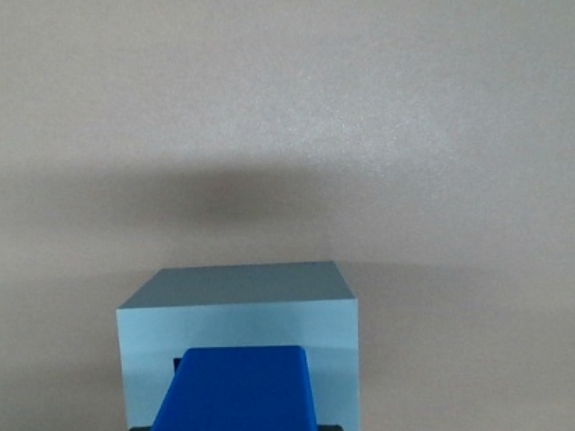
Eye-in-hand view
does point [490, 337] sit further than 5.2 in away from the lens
yes

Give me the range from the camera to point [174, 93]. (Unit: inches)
10.7 in

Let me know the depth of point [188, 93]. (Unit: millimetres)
271 mm

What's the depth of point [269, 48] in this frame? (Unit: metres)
0.270 m

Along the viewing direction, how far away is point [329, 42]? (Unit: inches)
10.7 in

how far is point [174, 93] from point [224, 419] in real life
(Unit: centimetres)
18.0 cm

